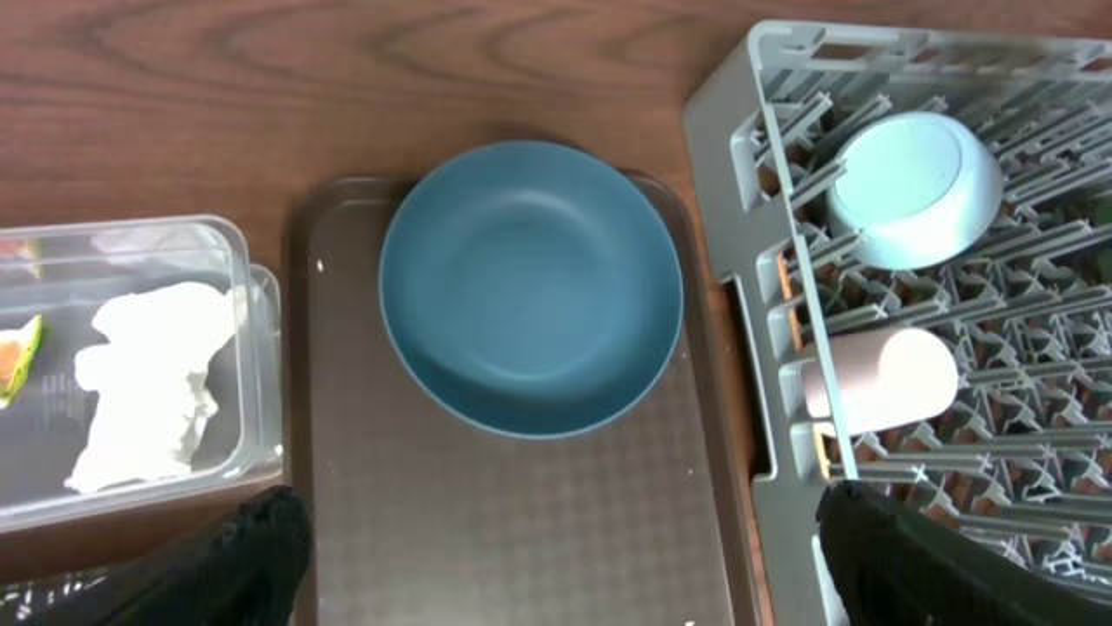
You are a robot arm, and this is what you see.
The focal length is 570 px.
<question>Does the dark blue plate @ (530, 284) fit in 0.14 metres of space side to side? Write 1 for yes and 0 for no.</question>
<answer>0</answer>
<question>Farther one, the white tissue @ (167, 327) or the dark blue plate @ (530, 284)?</question>
<answer>The dark blue plate.</answer>
